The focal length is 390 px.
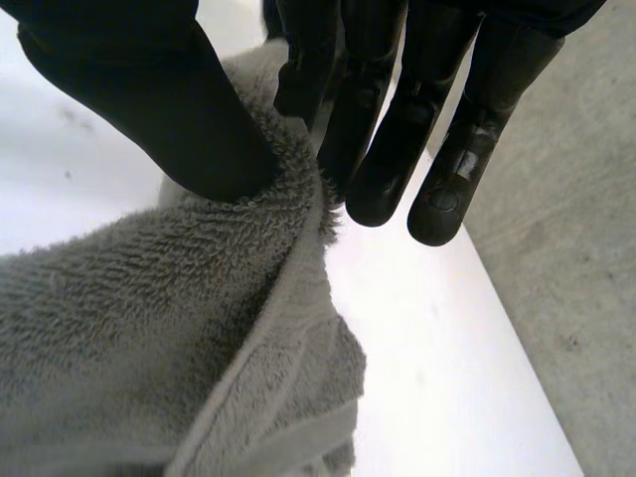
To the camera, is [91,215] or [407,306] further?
[407,306]

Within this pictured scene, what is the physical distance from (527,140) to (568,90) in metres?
0.099

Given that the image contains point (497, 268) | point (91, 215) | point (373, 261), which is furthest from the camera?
point (497, 268)

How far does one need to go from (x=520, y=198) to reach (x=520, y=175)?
0.138 feet

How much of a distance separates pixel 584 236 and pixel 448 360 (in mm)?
324

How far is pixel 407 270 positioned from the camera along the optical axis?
1.796ft

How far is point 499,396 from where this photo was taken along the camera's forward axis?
54.4cm

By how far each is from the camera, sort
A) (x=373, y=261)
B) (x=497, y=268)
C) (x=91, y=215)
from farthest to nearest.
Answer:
(x=497, y=268) > (x=373, y=261) > (x=91, y=215)

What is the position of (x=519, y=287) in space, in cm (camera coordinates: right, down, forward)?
(36.0, 9.2, 68.5)

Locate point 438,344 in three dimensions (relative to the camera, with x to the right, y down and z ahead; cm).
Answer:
(16.3, 14.4, 51.4)

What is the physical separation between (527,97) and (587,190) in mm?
204

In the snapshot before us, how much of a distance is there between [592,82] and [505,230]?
27.5 cm

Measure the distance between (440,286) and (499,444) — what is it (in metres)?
0.219

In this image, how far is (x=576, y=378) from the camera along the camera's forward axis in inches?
23.99

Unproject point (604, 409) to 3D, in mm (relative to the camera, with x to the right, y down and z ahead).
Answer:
(434, 262, 581)

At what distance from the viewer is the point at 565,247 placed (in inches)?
25.21

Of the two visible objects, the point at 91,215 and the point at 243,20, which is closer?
the point at 91,215

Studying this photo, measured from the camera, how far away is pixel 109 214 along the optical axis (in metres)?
0.332

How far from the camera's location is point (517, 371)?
2.007 feet

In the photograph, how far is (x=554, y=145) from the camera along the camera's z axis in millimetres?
670

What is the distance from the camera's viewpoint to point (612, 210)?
600 mm

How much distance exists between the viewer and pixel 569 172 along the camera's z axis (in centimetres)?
64.8

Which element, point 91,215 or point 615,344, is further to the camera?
point 615,344
